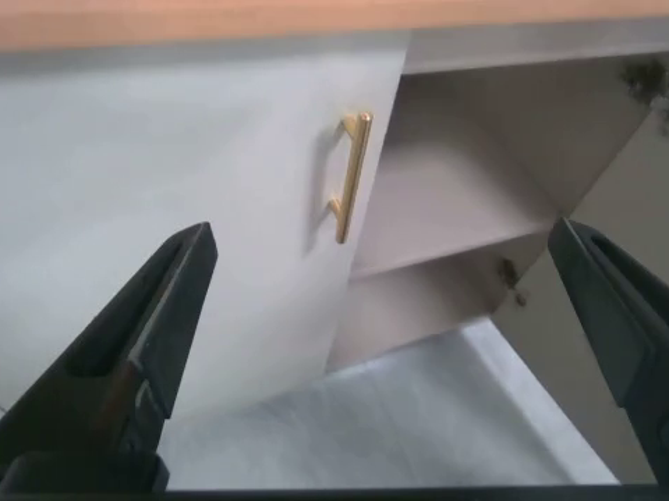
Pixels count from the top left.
Q: What's the spatial distance between the surface at x=439, y=116 and the surface at x=634, y=134?
A: Approximately 13.0 in
Q: Has the surface at x=57, y=320 got more than 9 in of space between it and the camera? Answer yes or no.
A: Yes
Q: What is the Euclidean distance between the surface at x=57, y=320 and the surface at x=367, y=433?
A: Approximately 22.8 in
Q: Along the viewing direction, how far away is the surface at x=321, y=160?
A: Approximately 13.5 in
Q: Could you estimate how far the surface at x=367, y=433 is from the camera?
A: Approximately 31.7 in
Q: I need the actual distance from the surface at x=321, y=160 to the surface at x=22, y=170, not the on-screen one.
A: Approximately 7.3 in
Q: depth from camera for the surface at x=634, y=134
A: Approximately 20.1 in
